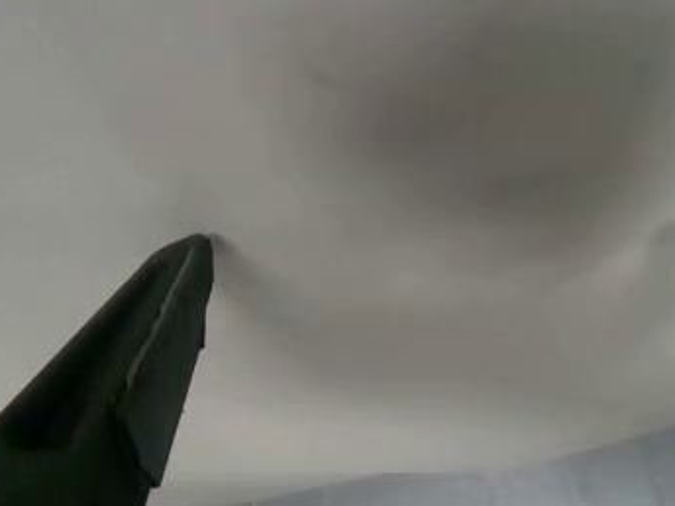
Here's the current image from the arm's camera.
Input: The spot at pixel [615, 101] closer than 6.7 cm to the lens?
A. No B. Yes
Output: A. No
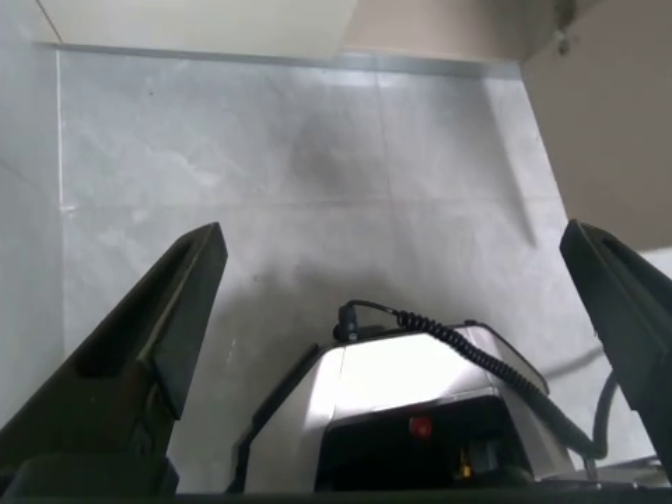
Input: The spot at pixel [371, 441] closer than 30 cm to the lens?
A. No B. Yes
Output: A. No
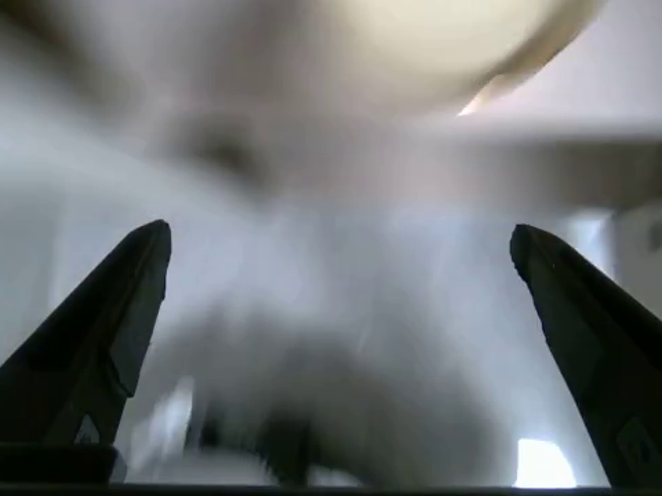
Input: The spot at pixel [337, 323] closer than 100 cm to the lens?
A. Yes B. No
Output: A. Yes
